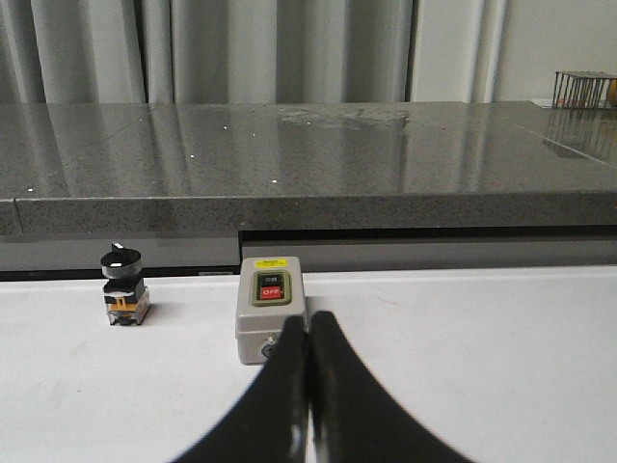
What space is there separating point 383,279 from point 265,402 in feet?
1.54

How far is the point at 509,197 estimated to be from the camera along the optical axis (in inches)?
20.22

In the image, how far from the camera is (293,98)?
3.772 ft

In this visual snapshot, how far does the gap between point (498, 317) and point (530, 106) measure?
758 millimetres

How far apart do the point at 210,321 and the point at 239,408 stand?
39.6cm

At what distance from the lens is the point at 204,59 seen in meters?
1.07

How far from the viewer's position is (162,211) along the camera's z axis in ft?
1.64

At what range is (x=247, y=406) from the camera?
74mm

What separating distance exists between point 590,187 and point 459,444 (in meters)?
0.35

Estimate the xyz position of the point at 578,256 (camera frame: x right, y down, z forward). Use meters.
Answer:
(0.323, 0.042, 0.565)

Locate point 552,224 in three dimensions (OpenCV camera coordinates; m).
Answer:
(0.274, 0.004, 0.529)

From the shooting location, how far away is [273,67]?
3.512 ft

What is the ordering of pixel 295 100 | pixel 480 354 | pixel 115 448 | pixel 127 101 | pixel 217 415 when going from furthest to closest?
pixel 295 100
pixel 127 101
pixel 480 354
pixel 217 415
pixel 115 448

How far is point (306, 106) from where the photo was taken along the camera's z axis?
3.494 feet

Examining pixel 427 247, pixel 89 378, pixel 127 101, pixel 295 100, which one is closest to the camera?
pixel 89 378

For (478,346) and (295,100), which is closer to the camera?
(478,346)

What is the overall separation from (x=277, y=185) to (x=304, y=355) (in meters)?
0.45

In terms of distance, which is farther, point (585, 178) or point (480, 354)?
point (585, 178)

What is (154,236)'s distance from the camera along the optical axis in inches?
20.50

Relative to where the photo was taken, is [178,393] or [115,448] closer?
[115,448]

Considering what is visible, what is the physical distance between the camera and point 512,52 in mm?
1097

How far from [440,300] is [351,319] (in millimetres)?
102

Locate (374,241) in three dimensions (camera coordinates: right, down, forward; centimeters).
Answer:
(7.9, 2.4, 54.4)
